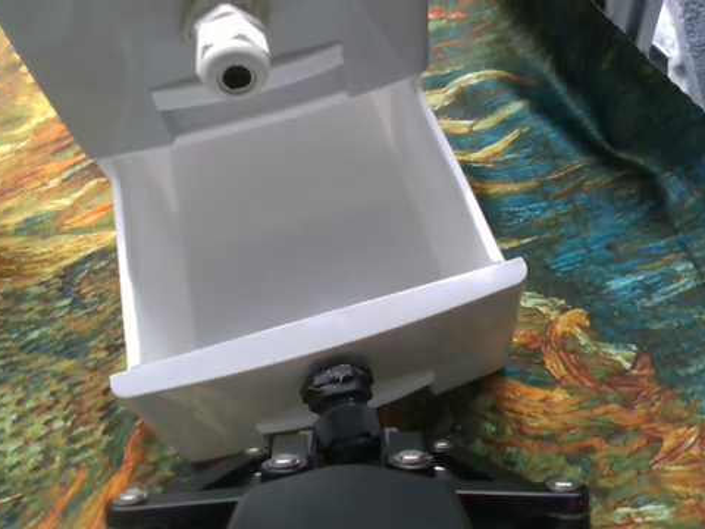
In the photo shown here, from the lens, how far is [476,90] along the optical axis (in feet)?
1.515

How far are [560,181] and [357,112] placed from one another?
133mm

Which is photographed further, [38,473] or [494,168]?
[494,168]

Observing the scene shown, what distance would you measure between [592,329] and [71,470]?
275 mm

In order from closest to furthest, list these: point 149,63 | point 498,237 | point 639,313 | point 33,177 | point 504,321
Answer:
point 504,321
point 149,63
point 639,313
point 498,237
point 33,177

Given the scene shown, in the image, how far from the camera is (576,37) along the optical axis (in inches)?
16.45

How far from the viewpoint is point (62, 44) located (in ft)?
0.837

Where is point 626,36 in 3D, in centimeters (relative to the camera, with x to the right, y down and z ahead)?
(15.4, -12.9, 38.0)

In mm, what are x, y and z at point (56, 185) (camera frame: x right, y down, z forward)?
(-199, -52, 445)

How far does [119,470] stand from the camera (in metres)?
0.331

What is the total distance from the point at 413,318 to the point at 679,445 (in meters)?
0.177

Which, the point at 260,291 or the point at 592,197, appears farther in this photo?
the point at 592,197

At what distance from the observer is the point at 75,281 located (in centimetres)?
39.9

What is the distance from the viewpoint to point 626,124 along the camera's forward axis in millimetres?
406

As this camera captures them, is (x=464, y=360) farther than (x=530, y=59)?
No

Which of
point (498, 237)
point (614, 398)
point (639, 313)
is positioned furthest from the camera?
point (498, 237)

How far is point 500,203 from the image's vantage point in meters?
0.406

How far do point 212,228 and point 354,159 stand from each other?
0.316 ft

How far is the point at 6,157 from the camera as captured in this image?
466 mm

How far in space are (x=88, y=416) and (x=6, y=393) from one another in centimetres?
5.2

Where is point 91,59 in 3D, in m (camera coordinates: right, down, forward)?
(-0.104, -0.081, 0.263)

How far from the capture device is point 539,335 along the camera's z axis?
1.157 ft

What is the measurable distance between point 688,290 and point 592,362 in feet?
0.230
